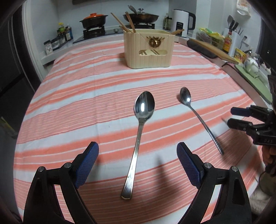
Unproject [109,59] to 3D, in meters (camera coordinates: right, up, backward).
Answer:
(-0.110, 0.213, -0.371)

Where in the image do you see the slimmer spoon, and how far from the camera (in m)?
(198, 117), 0.199 m

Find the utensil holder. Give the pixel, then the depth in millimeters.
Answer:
(149, 49), 274 millimeters

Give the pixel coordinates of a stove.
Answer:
(93, 32)

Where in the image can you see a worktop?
[72, 96]

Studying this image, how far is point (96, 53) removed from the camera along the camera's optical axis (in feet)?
1.421

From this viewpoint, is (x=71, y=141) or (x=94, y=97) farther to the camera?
(x=94, y=97)

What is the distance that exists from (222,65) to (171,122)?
0.457m

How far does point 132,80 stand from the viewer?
10.86 inches

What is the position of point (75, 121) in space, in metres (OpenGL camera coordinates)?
(-0.125, -0.015, -0.192)

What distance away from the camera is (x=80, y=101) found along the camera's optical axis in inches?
8.95

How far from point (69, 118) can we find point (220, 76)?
21.21 inches

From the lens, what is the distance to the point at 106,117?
0.199 m

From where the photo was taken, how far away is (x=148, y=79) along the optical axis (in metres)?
0.279

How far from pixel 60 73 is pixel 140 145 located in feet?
1.392

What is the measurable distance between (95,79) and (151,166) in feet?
0.872

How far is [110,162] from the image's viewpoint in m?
0.146

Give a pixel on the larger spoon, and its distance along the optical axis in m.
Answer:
[138, 136], 0.176 m

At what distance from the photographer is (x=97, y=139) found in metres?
0.170

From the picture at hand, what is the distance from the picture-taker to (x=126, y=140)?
17.0 cm

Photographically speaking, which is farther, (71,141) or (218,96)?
(218,96)

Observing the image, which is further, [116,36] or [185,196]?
[116,36]
